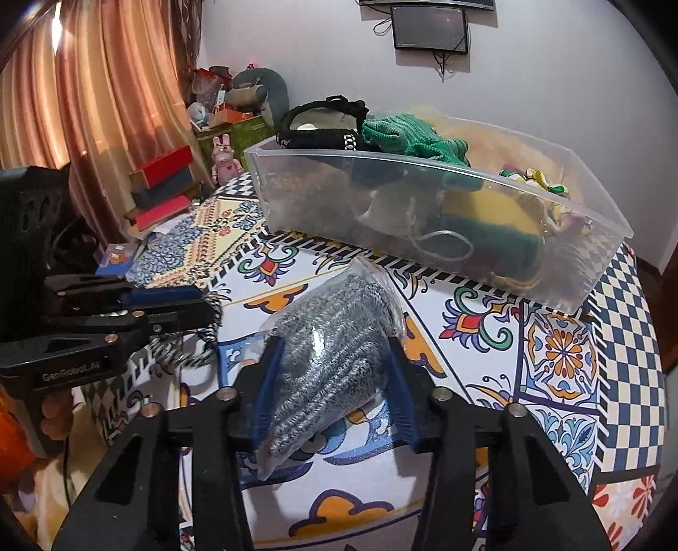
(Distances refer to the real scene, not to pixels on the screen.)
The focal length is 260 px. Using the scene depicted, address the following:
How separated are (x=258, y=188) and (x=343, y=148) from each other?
8.1 cm

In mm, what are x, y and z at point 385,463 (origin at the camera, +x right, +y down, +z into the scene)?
(23, 77, 90)

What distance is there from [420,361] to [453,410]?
0.056m

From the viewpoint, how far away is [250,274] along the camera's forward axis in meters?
0.190

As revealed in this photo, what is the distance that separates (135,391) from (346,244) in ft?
0.618

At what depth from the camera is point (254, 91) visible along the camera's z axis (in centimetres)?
133.0

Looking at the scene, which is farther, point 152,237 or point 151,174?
point 151,174

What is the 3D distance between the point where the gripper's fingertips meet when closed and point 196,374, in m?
0.083

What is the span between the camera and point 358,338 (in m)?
0.109

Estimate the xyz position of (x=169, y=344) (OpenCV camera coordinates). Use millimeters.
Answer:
(-107, 42, 147)

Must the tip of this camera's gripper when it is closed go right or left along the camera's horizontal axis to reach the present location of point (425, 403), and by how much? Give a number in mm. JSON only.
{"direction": "right", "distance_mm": 30}

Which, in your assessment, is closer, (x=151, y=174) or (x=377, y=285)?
(x=377, y=285)

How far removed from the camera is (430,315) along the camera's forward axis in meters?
0.141

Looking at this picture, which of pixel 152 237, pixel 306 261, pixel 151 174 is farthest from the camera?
pixel 151 174

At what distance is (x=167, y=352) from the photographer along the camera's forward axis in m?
0.144

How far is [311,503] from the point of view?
0.264ft

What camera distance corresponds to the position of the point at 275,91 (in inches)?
53.40

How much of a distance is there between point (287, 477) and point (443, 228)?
15.3 centimetres

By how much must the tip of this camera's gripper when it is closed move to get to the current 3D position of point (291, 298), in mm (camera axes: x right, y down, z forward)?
(-26, -26, 38)

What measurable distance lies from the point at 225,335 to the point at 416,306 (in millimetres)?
118

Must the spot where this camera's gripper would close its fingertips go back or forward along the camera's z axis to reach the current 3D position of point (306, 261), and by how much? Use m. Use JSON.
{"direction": "forward", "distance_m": 0.063}

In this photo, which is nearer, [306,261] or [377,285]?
[377,285]

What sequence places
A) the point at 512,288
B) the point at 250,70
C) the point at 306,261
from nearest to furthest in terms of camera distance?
the point at 512,288
the point at 306,261
the point at 250,70

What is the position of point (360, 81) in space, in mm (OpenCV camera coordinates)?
(179, -1194, 1227)

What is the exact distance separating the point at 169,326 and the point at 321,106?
0.668ft

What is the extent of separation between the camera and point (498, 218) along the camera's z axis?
0.114 m

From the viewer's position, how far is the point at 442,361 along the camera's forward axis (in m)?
0.120
